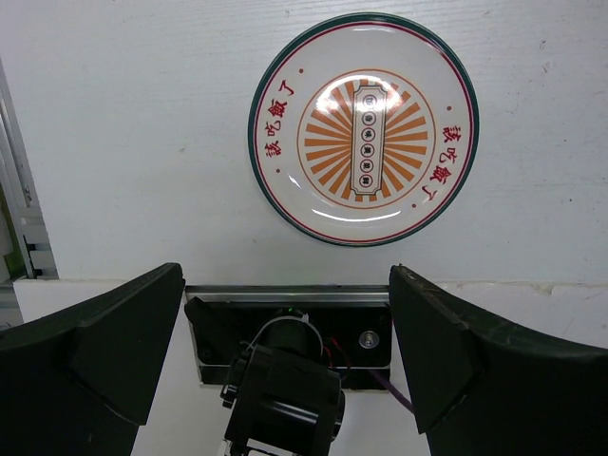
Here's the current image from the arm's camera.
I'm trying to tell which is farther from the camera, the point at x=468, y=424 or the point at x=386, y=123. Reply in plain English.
The point at x=386, y=123 is more distant.

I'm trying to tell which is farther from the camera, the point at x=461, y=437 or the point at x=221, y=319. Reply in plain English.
The point at x=221, y=319 is more distant.

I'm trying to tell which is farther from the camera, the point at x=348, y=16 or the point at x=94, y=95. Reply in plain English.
The point at x=94, y=95 is more distant.

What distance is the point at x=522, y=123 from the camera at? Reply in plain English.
Roughly 303 mm.

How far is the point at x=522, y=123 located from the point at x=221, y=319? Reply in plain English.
Around 326 mm, point to point.

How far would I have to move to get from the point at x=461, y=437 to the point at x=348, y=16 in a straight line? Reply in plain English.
It's about 281 mm.

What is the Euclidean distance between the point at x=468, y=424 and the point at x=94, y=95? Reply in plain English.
About 371 mm apart.

